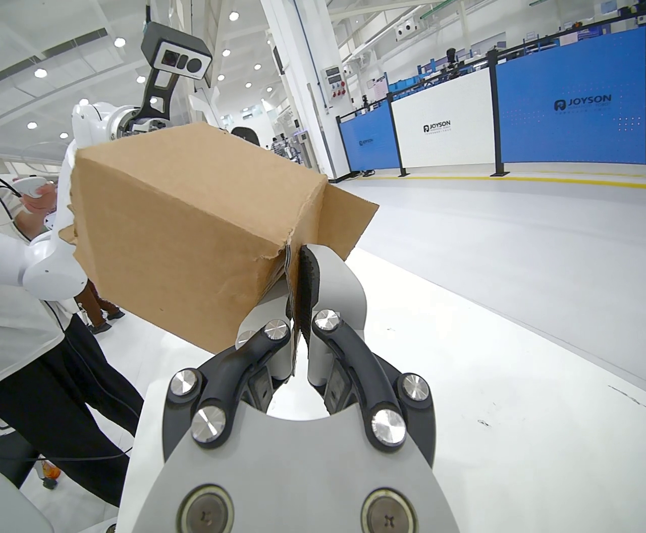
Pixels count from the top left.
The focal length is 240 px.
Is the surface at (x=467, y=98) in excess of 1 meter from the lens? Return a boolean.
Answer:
true
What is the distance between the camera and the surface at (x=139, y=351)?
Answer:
1.99 meters
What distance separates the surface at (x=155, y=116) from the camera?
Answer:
0.31 meters
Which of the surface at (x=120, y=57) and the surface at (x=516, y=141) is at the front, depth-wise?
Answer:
the surface at (x=516, y=141)
